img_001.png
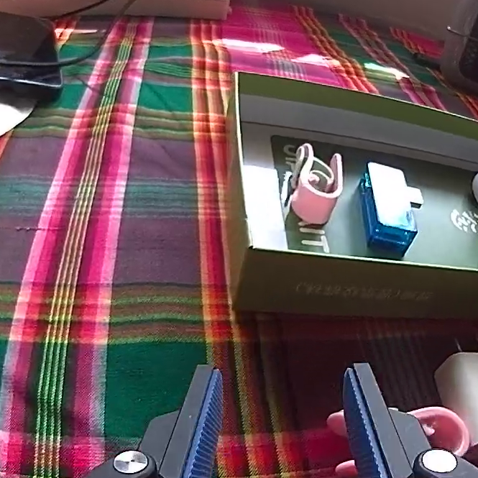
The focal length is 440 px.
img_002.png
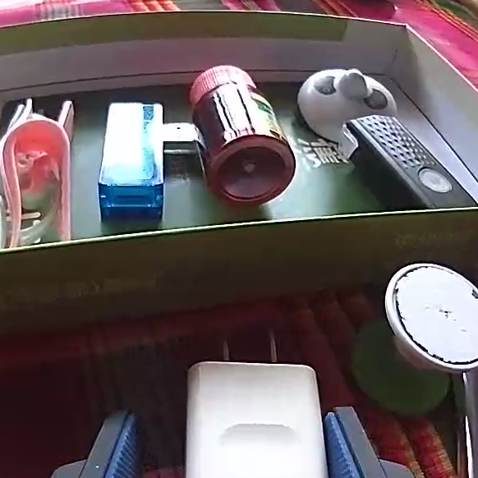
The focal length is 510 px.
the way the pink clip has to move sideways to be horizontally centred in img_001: left.
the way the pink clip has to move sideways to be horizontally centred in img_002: right.
